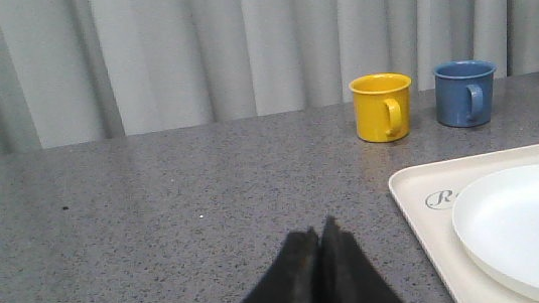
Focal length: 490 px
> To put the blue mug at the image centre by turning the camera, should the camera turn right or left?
Right.
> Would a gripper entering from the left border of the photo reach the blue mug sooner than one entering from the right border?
No.
